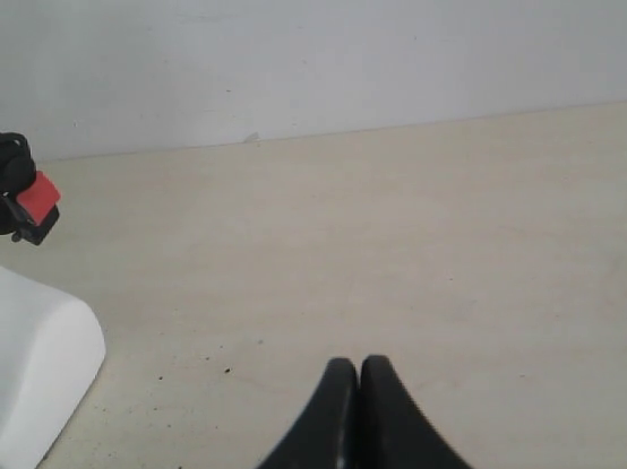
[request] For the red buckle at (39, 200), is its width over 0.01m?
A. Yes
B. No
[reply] A
